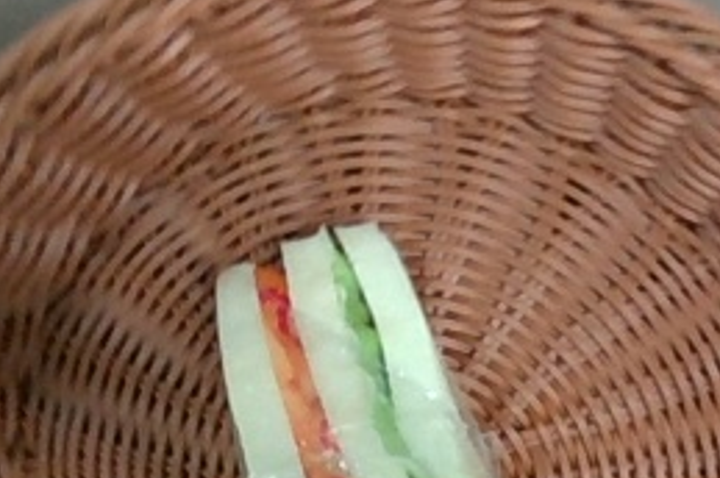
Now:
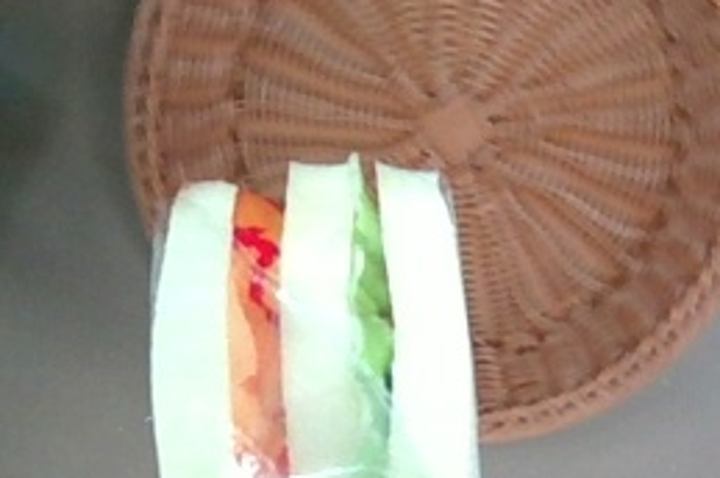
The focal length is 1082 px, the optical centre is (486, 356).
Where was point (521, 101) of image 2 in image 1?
[516, 451]
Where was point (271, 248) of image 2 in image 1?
moved
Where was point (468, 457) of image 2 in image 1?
moved
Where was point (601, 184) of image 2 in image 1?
out of view
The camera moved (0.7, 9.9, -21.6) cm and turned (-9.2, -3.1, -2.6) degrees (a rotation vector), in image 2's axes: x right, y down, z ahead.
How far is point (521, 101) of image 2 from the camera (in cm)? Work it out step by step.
In image 1: (516, 451)
Lens distortion: small
Corrected for the turn = (516, 451) rotated by (9.2, 3.1, 2.6) degrees = (574, 280)
Parallax in y = 280 - 101 = 179 px
Pixels from centre = 280 - 356 = -76 px
Depth = (focal length * move down - pixels from centre * move ahead) / parallax = (1082 * 9.9 - (-76) * (-21.6)) / 179 = (10711.8 - 1641.6) / 179 = 9070.2 / 179 = 50.7 cm
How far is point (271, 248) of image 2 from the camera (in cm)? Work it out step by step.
In image 1: it moved, so can't triangulate
Depth by eye ≈ 16.0 cm
